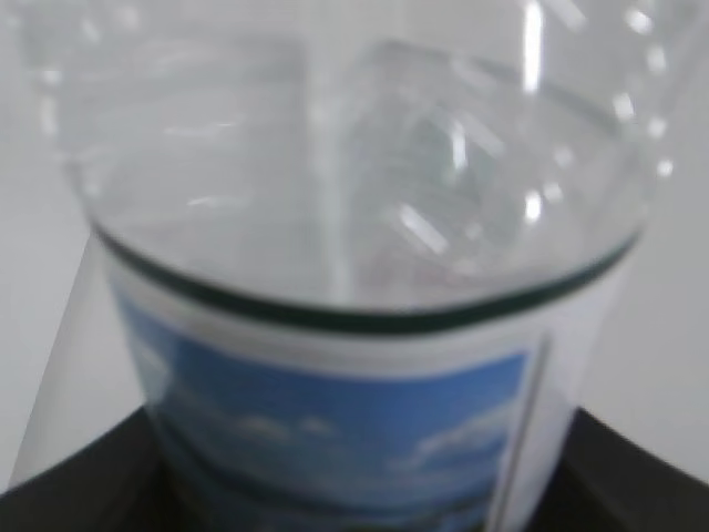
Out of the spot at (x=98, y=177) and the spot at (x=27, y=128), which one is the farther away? the spot at (x=27, y=128)
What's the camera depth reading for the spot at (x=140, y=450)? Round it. about 8 centimeters
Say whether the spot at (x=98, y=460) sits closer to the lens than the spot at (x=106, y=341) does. yes
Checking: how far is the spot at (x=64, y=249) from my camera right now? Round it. about 46 centimeters
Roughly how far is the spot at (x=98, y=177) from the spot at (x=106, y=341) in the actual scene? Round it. about 20 centimeters
